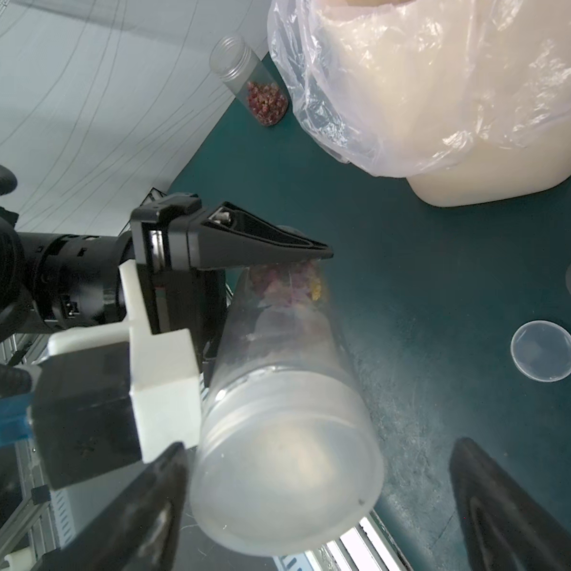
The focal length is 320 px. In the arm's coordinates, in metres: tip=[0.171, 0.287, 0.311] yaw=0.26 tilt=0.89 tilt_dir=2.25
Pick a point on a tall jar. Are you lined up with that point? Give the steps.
Tall jar: pixel (283, 356)
Spot straight below the gripper: (319, 460)
Gap right in the picture ≈ -0.008 m
Gap up in the picture ≈ 0.028 m
Picture right, in the arm's axes = (cos(yaw), sin(yaw)) = (cos(0.26), sin(0.26)) = (0.966, 0.257)
Picture up, in the arm's axes = (-sin(yaw), cos(yaw)) = (-0.257, 0.966)
Move = gap right × picture right + gap up × picture up = -0.008 × (0.966, 0.257) + 0.028 × (-0.257, 0.966) = (-0.015, 0.025) m
Goal = tip + move = (0.171, 0.287) + (-0.015, 0.025) = (0.156, 0.312) m
Length of the move = √((-0.015)² + 0.025²) = 0.029 m
Lined up (within 0.02 m)? 0.029 ≥ 0.02, so no
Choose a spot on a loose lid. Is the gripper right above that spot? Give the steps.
Loose lid: pixel (544, 350)
Spot straight below the gripper: (319, 460)
Gap right in the picture ≈ 0.103 m
Gap up in the picture ≈ 0.058 m
Picture right, in the arm's axes = (cos(yaw), sin(yaw)) = (cos(0.26), sin(0.26)) = (0.966, 0.257)
Picture up, in the arm's axes = (-sin(yaw), cos(yaw)) = (-0.257, 0.966)
Move = gap right × picture right + gap up × picture up = 0.103 × (0.966, 0.257) + 0.058 × (-0.257, 0.966) = (0.085, 0.082) m
Goal = tip + move = (0.171, 0.287) + (0.085, 0.082) = (0.256, 0.369) m
Length of the move = √(0.085² + 0.082²) = 0.118 m
Lined up (within 0.02 m)? 0.118 ≥ 0.02, so no
